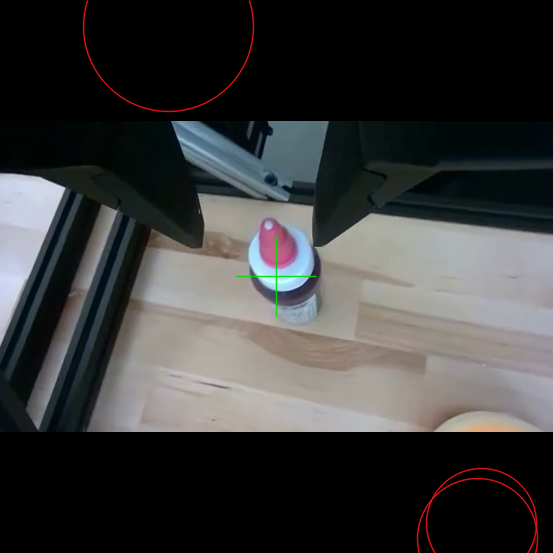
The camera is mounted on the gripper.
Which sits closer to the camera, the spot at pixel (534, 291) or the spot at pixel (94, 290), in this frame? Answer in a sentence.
The spot at pixel (534, 291) is closer to the camera.
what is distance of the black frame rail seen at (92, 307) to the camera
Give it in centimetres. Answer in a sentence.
I'd say 22.6 cm.
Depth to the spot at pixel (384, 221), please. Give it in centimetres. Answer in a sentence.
That's 23.0 cm.
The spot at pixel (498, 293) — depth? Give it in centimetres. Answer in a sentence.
The spot at pixel (498, 293) sits about 20.1 cm away.
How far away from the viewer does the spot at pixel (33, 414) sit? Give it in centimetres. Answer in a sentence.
Its depth is about 21.8 cm.
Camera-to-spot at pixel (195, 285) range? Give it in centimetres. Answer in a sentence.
It's roughly 24.3 cm from the lens.
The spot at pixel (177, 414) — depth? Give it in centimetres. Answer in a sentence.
Its depth is about 21.1 cm.
